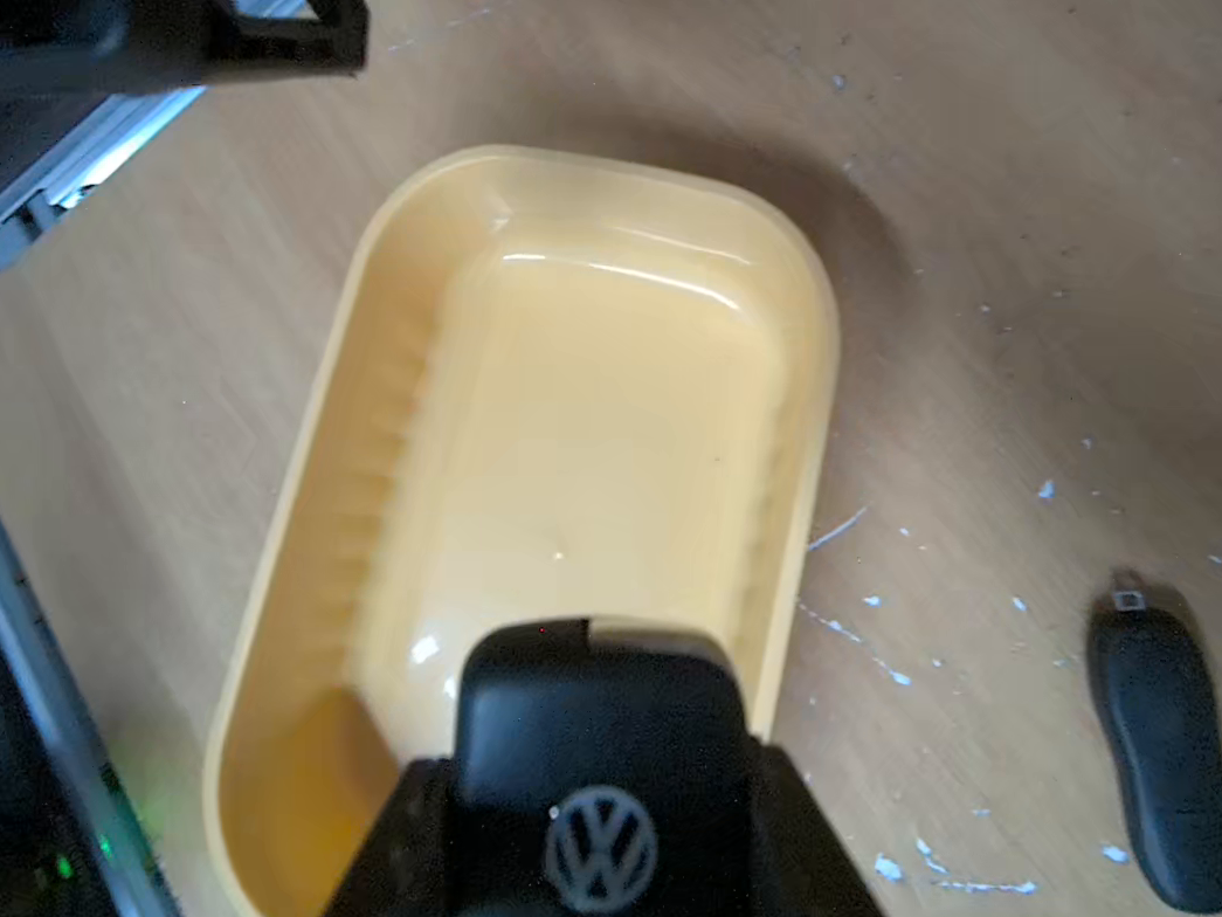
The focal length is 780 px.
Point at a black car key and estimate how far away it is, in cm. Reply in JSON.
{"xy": [1145, 660], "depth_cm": 24.5}
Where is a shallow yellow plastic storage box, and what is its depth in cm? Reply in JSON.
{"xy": [568, 411], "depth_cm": 31.5}
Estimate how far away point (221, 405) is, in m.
0.347
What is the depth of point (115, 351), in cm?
36.3
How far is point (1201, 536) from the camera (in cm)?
26.5
